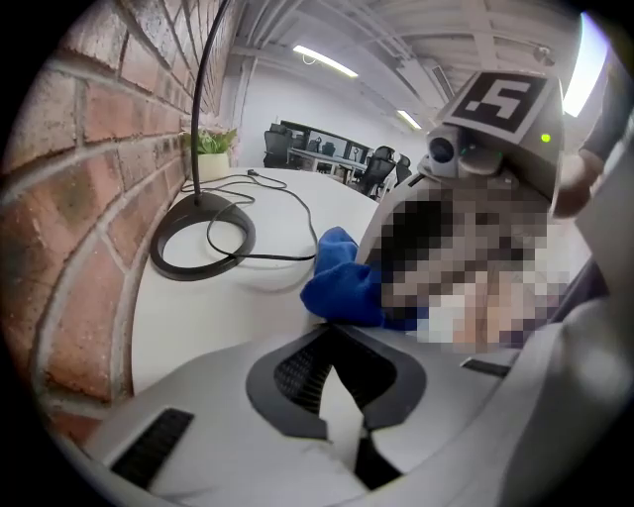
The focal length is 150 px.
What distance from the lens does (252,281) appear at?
5.72 inches

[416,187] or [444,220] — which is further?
[416,187]

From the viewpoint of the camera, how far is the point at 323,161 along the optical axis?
2.259m

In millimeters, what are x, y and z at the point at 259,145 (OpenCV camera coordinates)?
(-1596, -2332, 2822)

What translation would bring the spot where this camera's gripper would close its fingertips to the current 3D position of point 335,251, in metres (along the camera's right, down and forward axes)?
(-0.002, -0.050, 0.032)

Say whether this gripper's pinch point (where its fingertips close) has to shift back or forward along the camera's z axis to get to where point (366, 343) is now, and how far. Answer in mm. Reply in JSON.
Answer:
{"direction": "back", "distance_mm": 40}

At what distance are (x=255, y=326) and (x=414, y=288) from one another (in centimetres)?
12.5

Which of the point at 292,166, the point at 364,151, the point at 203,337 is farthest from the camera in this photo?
the point at 364,151

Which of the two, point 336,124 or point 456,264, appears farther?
point 336,124

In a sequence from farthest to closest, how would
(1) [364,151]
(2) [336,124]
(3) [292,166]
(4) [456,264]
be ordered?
(1) [364,151]
(2) [336,124]
(3) [292,166]
(4) [456,264]

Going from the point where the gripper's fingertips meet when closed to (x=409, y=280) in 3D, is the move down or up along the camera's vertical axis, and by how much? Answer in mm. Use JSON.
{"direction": "up", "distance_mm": 34}

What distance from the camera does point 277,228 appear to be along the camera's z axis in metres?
0.237

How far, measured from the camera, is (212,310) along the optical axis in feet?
0.355

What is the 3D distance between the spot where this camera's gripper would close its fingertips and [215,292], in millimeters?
120

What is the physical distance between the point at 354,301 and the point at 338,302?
0.033 feet

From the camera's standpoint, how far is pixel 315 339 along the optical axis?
0.085 metres

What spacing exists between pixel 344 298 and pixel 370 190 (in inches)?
80.12

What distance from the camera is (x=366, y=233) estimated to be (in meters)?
0.129

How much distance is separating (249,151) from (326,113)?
2188 mm

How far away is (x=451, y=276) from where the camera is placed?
6.9 cm

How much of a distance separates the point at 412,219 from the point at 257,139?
3944 millimetres

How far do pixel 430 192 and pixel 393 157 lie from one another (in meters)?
2.044

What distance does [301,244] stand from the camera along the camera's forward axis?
219 millimetres

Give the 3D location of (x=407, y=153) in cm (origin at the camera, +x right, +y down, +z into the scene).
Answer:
(256.9, -309.4, 413.8)

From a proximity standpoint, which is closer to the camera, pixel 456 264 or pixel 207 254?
pixel 456 264

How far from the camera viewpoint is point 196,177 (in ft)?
0.646

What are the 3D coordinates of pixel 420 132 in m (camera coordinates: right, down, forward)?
(2.917, -3.716, 3.643)
